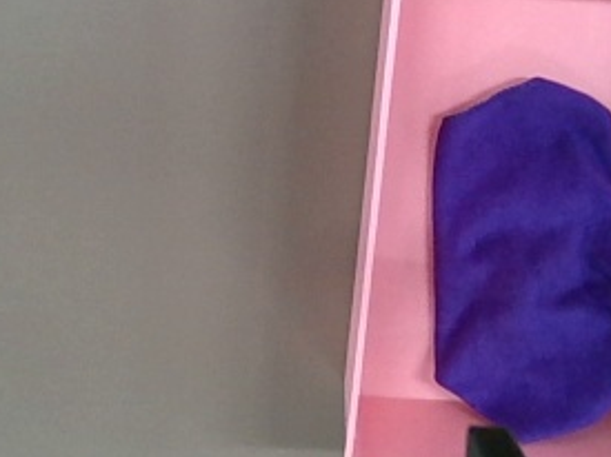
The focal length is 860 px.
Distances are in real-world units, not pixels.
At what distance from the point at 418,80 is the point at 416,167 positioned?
5.8 cm

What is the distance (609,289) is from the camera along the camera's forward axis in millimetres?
577

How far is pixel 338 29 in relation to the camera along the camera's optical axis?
0.53 metres

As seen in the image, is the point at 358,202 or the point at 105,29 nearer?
the point at 105,29

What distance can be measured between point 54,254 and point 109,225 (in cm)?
4.3

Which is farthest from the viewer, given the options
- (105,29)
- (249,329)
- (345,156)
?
(249,329)

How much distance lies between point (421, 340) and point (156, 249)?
0.19 metres

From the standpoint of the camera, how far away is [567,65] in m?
0.55

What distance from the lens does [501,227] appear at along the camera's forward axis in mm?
571

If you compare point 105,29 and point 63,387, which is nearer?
point 105,29

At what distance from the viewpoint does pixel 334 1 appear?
0.53m

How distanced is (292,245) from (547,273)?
0.17m

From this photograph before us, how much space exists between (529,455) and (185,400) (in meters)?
0.23

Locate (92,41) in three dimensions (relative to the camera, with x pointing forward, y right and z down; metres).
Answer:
(0.528, -0.134, -0.118)

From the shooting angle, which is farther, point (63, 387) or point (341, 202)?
point (63, 387)

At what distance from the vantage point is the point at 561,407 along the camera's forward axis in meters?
0.59

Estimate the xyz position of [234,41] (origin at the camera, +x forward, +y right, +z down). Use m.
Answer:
(0.533, -0.045, -0.119)

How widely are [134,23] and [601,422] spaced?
42.0 cm

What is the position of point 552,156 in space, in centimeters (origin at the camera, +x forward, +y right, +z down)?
(56.1, 16.0, -4.8)

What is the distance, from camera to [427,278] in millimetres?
595

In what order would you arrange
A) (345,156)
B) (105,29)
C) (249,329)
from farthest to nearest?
(249,329) → (345,156) → (105,29)

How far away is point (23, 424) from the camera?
2.032 ft

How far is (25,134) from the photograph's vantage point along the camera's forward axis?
54.7 centimetres
